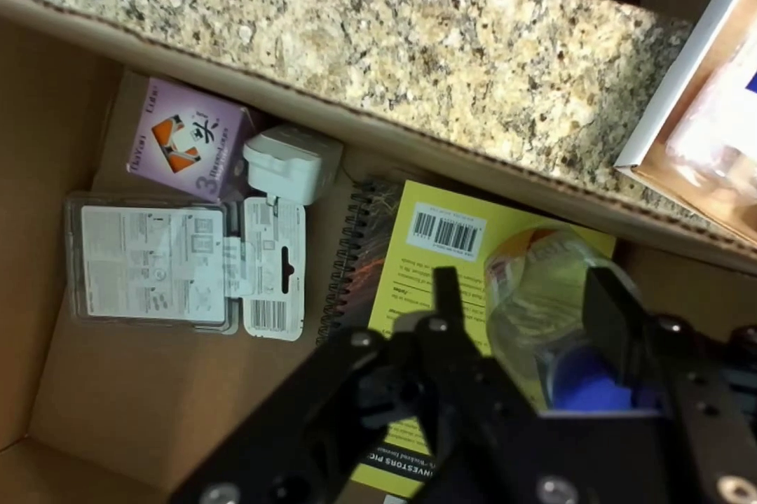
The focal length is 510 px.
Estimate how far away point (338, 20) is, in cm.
36.1
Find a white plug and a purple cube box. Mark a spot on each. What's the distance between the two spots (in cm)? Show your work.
White plug: pixel (294, 156), depth ~ 31.2 cm
Purple cube box: pixel (194, 130), depth ~ 31.1 cm
Difference across the image ~ 6.2 cm
Depth difference = 31.2 - 31.1 = 0.1 cm
Total distance = sqrt(difference across the image**2 + depth difference**2) = sqrt(6.2**2 + 0.1**2) = 6.2 cm
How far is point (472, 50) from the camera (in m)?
0.357
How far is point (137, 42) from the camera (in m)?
0.119
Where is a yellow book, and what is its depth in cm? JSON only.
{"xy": [453, 226], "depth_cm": 32.7}
